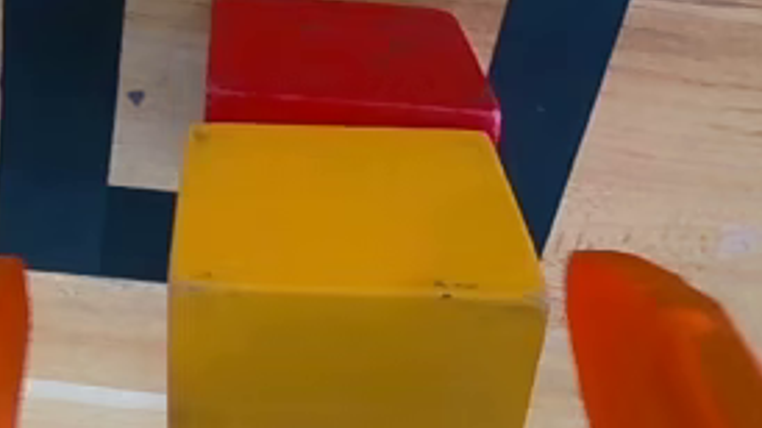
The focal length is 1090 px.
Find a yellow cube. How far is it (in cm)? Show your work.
Location: (351, 334)
Edges: (171, 339), (540, 339)
Size in the image = 540 - 171 = 369 px
True size ~ 4.0 cm
Distance = focal length * true size / size in the image = 1090 * 4.0 / 369 = 11.8 cm
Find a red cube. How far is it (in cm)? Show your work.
Location: (346, 65)
Edges: (211, 55), (485, 76)
Size in the image = sqrt((485 - 211)**2 + (76 - 55)**2) = 275 px
True size ~ 3.9 cm
Distance = focal length * true size / size in the image = 1090 * 3.9 / 275 = 15.5 cm
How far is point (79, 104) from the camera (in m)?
0.188
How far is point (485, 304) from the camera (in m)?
0.115
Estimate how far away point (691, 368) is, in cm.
11.8
